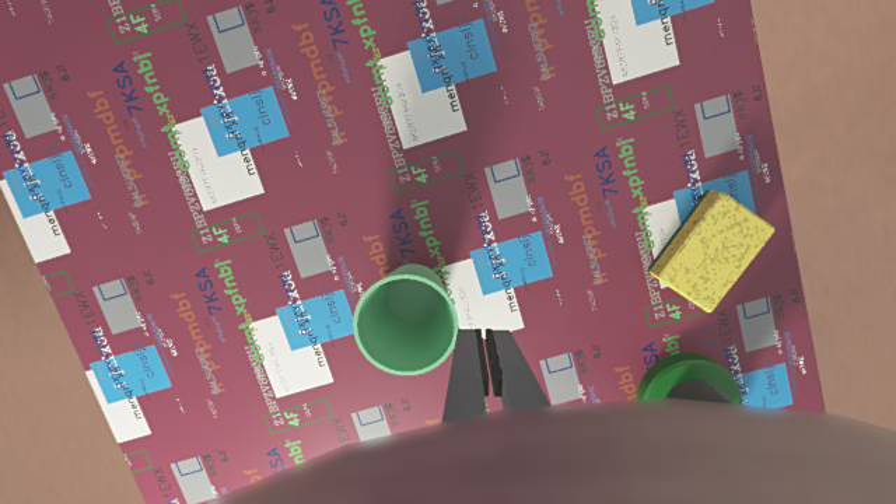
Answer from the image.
What's the distance between the gripper's fingertips and the spot at (301, 338)? [m] A rough figure will do. Digits only. 0.39
to point at the spot at (294, 170) how must the gripper move in left right and up down
[m] A rough figure will do. Digits only. Use signs: + is left and up. (+0.14, +0.02)
Left or right of the claw is the cup? left
Does the sponge lie closer than 0.3 m to the tips of the claw? no
am i left of the spot at (571, 333) yes
Please estimate how far the cup lies ahead of the gripper tips along its pointing axis. [m] A rough figure will do. Digits only. 0.33
